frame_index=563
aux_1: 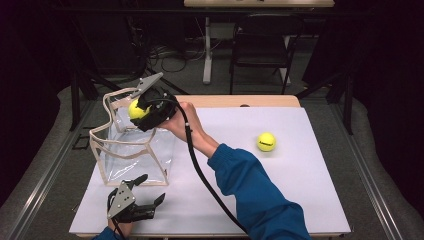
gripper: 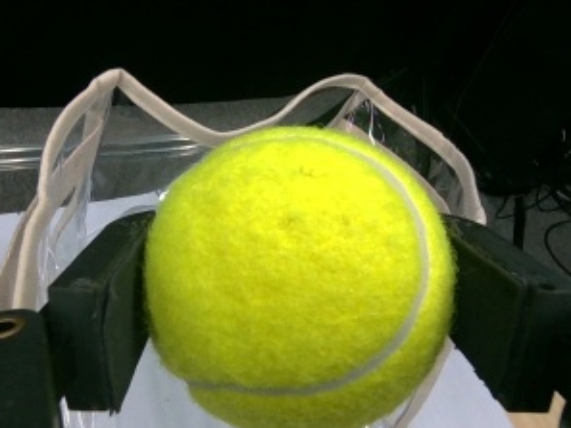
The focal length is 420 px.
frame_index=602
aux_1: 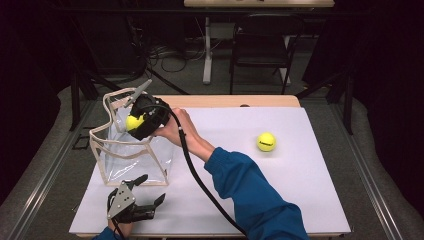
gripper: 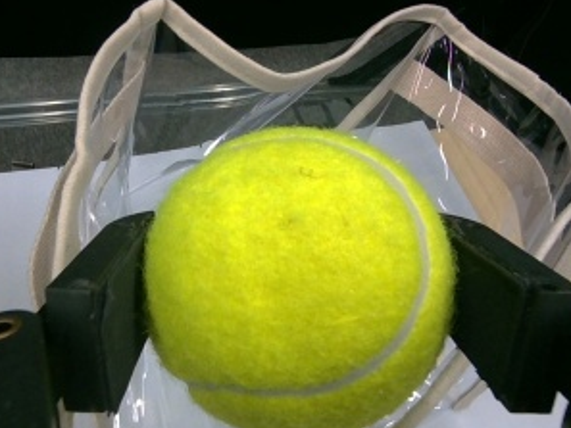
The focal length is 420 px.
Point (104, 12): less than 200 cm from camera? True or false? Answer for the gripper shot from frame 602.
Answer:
true
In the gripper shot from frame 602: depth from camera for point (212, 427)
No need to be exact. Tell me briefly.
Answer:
28 cm or so.
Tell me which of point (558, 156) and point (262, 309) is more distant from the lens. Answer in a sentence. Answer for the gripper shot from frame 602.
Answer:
That would be point (558, 156).
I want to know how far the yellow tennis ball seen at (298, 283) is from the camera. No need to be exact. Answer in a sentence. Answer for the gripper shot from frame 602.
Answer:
It's roughly 7 cm from the lens.
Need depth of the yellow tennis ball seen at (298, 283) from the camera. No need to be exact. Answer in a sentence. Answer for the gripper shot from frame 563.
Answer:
I'd estimate 7 cm.
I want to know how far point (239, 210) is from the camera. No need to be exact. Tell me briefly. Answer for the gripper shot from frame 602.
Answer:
Estimated at 7 cm.
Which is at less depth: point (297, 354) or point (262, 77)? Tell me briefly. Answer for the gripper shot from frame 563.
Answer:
point (297, 354)
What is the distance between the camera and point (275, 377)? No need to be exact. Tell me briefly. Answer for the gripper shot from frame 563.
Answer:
About 7 cm from the camera.
